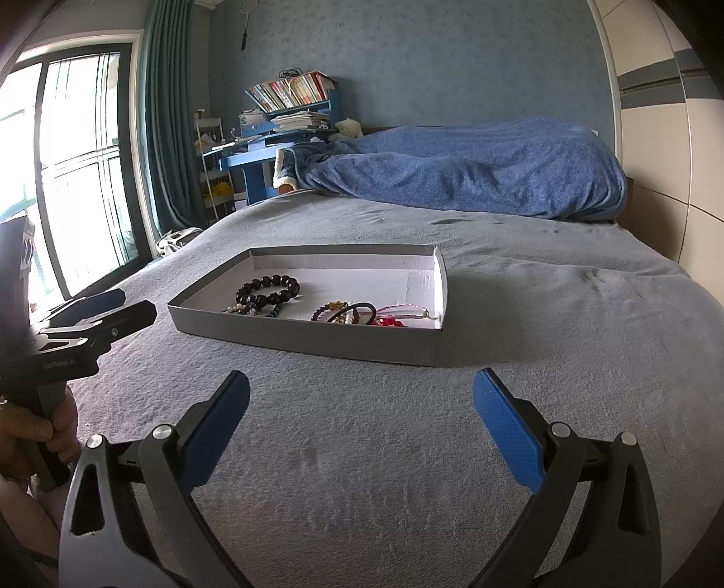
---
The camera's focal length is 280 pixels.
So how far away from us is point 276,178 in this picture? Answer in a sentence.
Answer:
It's roughly 107.8 centimetres from the lens.
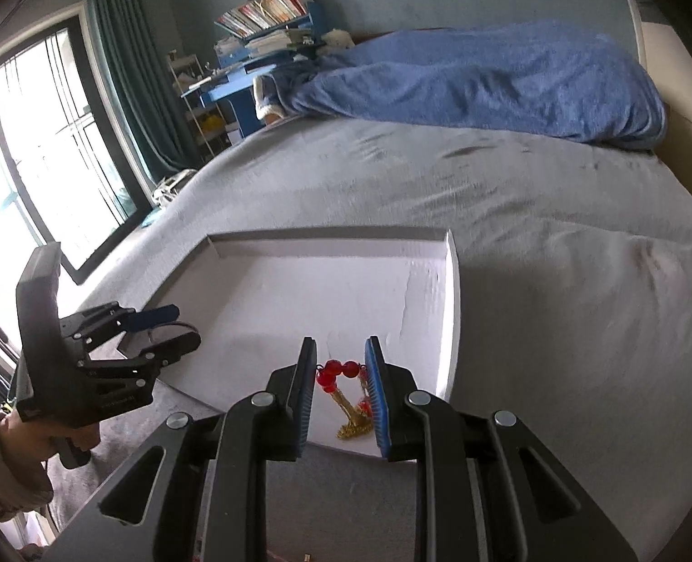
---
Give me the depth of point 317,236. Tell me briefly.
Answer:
27.9 centimetres from the camera.
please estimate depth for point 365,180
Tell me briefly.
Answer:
Roughly 42.2 centimetres.
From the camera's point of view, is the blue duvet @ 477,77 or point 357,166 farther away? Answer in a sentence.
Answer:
The blue duvet @ 477,77, it's more distant.
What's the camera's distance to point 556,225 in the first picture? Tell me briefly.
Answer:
63.3 centimetres or so.
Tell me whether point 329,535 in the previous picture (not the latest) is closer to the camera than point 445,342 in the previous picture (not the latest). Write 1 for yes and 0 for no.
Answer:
1
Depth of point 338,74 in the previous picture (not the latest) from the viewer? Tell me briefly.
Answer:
Estimated at 146.1 centimetres.
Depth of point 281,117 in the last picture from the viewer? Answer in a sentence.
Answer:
It's roughly 86.3 centimetres from the lens.
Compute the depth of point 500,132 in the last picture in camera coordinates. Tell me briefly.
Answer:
Around 54.5 centimetres.
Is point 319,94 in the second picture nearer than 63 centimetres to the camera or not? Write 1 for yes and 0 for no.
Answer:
0
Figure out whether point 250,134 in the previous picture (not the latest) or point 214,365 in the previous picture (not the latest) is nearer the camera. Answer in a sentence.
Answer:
Point 214,365 in the previous picture (not the latest) is nearer.
